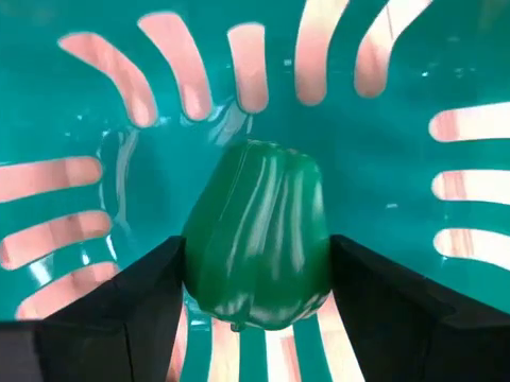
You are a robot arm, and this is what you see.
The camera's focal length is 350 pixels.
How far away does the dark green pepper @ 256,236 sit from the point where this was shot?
9.1 centimeters.
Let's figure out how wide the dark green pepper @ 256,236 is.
4.2 centimeters.
